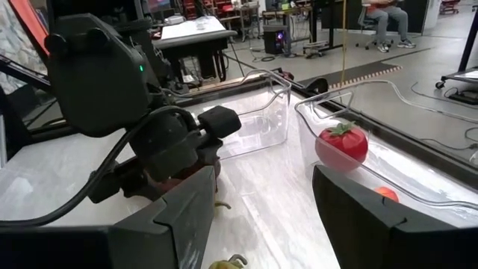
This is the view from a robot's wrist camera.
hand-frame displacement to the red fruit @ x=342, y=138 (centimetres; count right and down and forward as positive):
[13, 6, 22]
